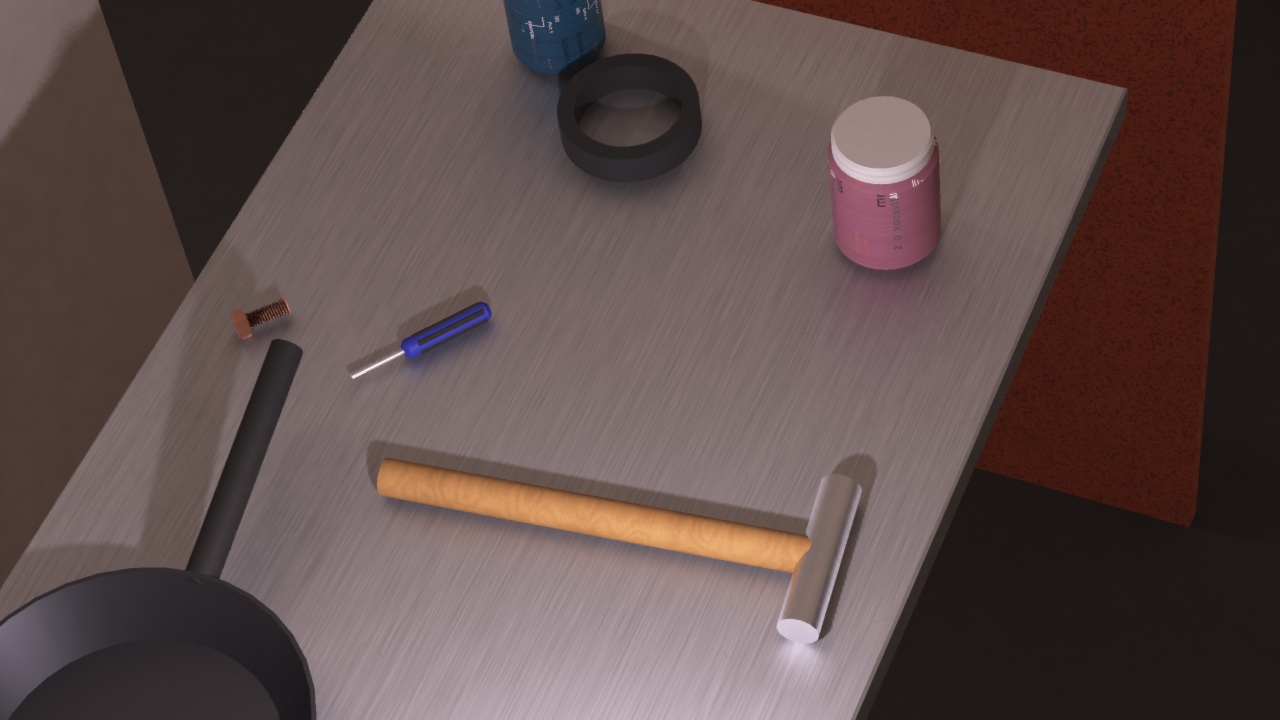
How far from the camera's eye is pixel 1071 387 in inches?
111.40

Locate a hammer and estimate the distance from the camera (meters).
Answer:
[659, 528], 1.890 meters

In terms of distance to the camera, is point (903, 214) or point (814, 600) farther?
point (903, 214)

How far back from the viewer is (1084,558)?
114.93 inches

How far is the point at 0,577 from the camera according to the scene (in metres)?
2.651

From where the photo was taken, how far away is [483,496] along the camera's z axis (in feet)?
6.297

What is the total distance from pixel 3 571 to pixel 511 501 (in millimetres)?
884

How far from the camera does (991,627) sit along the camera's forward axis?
9.456 feet

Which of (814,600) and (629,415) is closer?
(814,600)

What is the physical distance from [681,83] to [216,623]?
0.518 metres

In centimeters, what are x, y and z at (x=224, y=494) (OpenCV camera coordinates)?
(-26.1, 8.5, 190.1)

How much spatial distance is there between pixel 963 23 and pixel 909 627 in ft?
2.174

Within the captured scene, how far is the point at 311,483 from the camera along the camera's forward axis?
1.968 meters

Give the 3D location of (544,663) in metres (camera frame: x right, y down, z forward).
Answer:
(-0.059, 0.187, 1.866)

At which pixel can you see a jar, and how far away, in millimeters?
(884, 183), 1956 millimeters

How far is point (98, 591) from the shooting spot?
6.192 ft

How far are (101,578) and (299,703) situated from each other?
0.157m

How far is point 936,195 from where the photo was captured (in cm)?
199.4
